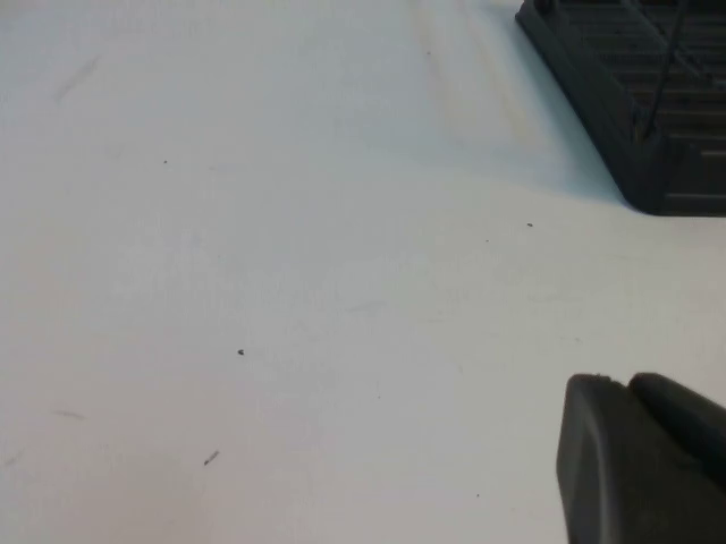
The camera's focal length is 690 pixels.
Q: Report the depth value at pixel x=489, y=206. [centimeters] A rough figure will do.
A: Somewhere near 38 cm.
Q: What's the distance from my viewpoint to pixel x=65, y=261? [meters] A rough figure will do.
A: The camera is 0.33 m from pixel x=65, y=261.
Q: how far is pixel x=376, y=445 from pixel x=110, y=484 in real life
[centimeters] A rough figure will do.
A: The distance is about 10 cm.
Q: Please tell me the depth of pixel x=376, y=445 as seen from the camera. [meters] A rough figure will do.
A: Pixel x=376, y=445 sits about 0.26 m away.
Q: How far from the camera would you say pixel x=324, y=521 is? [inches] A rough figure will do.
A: Maybe 9 in.
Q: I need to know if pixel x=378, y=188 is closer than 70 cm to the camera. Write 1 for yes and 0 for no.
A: 1
